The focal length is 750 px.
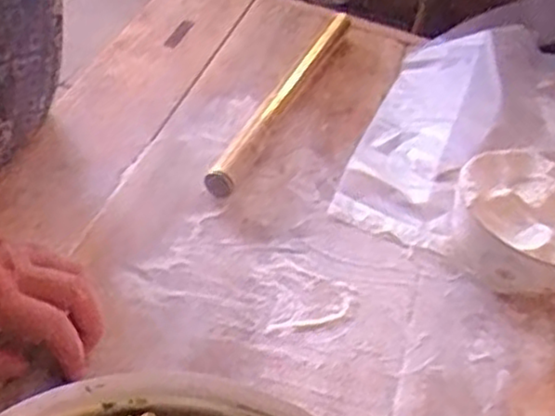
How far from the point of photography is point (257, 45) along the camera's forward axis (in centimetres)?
78.1

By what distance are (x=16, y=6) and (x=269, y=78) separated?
0.968ft

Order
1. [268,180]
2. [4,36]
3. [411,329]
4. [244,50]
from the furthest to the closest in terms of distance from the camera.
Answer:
1. [244,50]
2. [268,180]
3. [411,329]
4. [4,36]

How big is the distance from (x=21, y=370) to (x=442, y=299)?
0.298 metres

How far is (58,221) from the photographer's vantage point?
21.03 inches

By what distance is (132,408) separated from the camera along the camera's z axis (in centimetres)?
37.3

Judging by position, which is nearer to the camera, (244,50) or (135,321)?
(135,321)

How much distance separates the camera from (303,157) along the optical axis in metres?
0.642

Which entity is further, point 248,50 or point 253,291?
point 248,50

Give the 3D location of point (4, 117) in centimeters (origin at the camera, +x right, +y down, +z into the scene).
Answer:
(-19.4, -6.4, 51.8)

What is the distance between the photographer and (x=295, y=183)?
620mm

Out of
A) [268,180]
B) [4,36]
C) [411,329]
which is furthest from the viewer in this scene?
[268,180]

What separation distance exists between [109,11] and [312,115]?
102.0cm

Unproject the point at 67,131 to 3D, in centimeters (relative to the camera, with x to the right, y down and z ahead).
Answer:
(-17.7, -6.5, 62.0)

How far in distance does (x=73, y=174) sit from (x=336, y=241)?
21.2 cm

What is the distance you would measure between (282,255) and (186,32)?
307 millimetres

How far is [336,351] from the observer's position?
504 mm

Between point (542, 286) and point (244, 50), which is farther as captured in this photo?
point (244, 50)

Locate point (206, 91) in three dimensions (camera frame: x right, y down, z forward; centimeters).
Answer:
(-6.6, -10.9, 69.6)

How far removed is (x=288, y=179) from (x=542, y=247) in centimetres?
20.2

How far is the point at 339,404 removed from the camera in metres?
0.478

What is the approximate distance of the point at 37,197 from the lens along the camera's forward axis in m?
0.551

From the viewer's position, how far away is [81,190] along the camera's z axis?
1.860 ft
